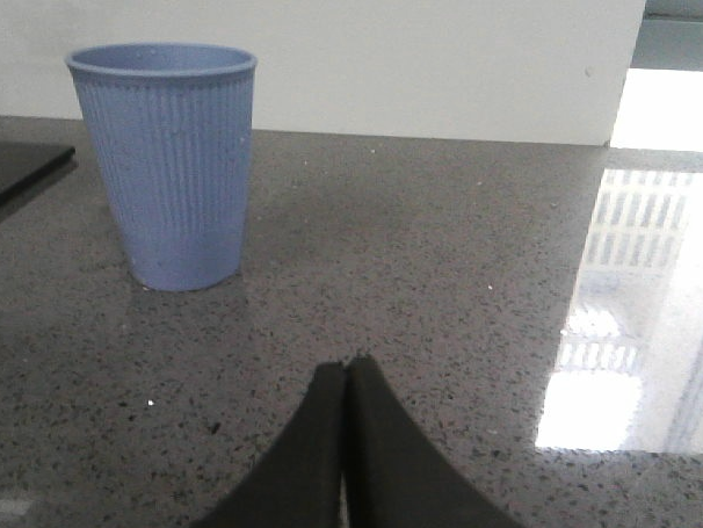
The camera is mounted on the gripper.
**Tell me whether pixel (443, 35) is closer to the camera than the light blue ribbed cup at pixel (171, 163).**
Nope.

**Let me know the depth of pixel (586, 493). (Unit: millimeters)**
189 millimeters from the camera.

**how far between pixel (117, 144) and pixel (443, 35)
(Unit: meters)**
They're about 0.357 meters apart.

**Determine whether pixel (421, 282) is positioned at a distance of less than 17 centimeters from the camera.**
Nope.

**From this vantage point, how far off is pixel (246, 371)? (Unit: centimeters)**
23.3 centimeters from the camera.

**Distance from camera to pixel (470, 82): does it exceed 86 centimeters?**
Nope.

